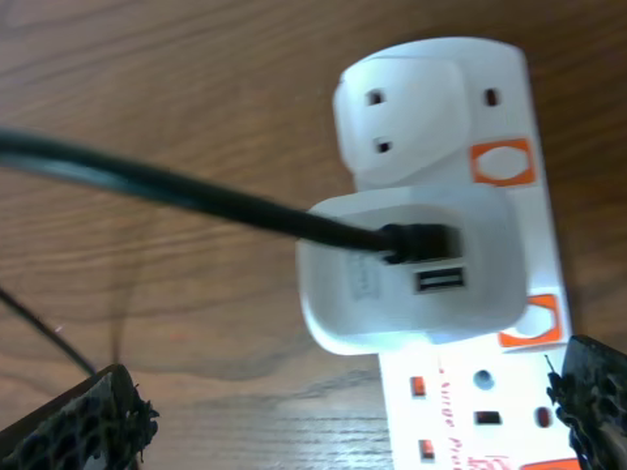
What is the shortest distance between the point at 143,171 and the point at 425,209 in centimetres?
8.1

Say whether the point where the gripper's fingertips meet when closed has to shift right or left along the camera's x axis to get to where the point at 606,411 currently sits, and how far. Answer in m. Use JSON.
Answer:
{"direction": "right", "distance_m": 0.048}

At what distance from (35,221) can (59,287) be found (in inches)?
1.77

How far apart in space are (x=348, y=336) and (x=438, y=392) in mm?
48

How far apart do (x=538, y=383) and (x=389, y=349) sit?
0.188 feet

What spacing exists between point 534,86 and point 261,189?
12.6 centimetres

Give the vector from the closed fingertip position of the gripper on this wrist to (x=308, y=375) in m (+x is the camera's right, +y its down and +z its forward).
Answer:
(-0.006, 0.030, 0.100)

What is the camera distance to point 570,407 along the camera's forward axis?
0.084 m

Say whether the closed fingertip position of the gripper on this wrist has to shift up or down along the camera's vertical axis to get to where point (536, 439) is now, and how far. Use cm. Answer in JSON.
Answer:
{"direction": "down", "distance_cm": 3.5}

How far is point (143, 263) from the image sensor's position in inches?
9.12

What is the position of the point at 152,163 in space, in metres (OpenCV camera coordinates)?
(-0.086, -0.038, 0.231)

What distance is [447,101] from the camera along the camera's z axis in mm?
149

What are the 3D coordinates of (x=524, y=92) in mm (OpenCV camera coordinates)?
(74, -50, 145)

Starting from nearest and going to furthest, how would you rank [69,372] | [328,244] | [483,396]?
[328,244] → [483,396] → [69,372]

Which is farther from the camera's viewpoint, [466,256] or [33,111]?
[33,111]

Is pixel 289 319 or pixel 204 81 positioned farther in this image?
pixel 204 81

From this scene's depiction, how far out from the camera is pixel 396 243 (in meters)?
0.084

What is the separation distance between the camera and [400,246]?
8.5cm

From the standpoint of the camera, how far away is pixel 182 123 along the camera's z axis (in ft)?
0.735

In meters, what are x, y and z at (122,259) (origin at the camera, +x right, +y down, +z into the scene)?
(-0.105, 0.013, 0.237)

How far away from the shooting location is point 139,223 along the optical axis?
0.766 ft

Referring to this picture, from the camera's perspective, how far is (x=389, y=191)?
131 mm

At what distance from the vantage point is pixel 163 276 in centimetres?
22.6

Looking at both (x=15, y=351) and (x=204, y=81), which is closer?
(x=204, y=81)

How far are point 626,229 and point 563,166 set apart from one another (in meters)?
0.032

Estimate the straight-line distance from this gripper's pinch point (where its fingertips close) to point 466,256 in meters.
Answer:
0.051

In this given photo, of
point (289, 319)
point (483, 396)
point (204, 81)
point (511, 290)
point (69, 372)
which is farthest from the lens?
point (69, 372)
